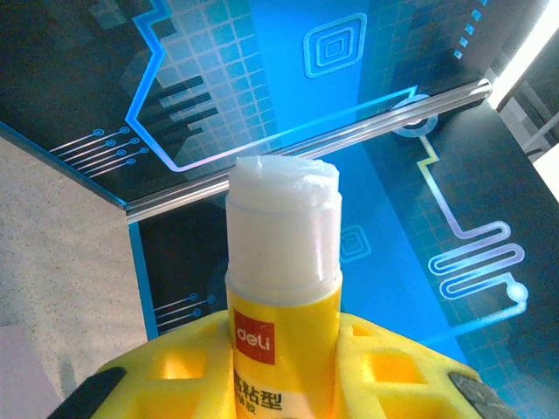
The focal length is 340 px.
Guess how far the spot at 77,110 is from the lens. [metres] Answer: Close to 0.55 metres.
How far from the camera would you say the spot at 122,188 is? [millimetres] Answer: Around 786 millimetres.
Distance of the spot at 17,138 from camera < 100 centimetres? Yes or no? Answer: Yes
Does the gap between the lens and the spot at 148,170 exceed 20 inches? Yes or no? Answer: Yes
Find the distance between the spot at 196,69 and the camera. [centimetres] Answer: Approximately 55 centimetres.
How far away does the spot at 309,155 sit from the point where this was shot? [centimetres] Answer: 85 centimetres from the camera.
